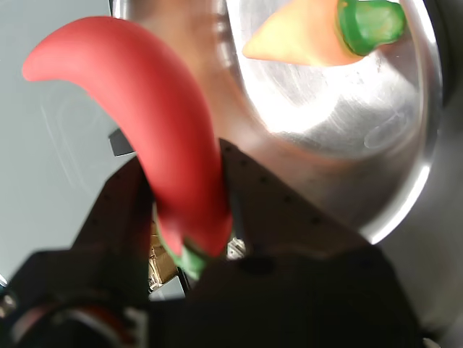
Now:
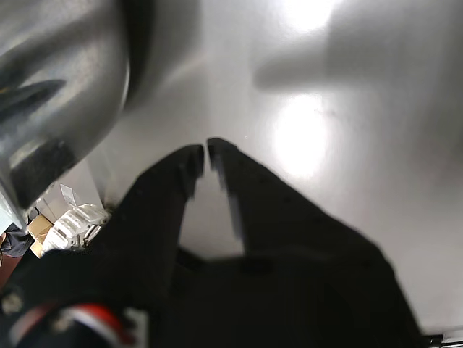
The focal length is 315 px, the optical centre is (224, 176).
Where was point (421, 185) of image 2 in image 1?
out of view
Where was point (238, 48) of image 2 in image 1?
out of view
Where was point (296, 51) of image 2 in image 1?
out of view
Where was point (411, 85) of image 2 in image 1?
out of view
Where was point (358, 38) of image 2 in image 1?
out of view
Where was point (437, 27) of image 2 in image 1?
out of view
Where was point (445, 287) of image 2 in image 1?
out of view
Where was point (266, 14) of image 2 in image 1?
out of view
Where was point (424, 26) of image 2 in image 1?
out of view
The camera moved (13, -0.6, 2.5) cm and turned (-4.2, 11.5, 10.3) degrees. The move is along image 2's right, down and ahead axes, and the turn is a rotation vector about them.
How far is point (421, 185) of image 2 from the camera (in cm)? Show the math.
In image 1: out of view, so can't triangulate
Estimated depth ≈ 11.5 cm
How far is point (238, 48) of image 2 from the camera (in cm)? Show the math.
In image 1: out of view, so can't triangulate
Estimated depth ≈ 12.2 cm
